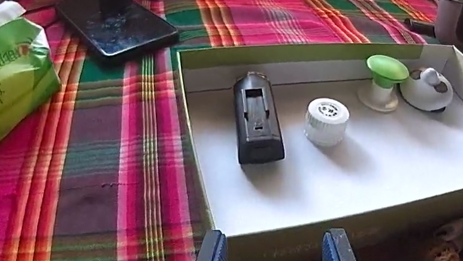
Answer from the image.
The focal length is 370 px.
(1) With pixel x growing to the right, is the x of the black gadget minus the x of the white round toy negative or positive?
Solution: Negative.
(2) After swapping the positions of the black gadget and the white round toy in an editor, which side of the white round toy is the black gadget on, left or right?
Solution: Right.
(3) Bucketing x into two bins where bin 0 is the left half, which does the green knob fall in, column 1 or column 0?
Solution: Column 1.
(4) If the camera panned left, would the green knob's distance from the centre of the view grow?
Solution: Yes.
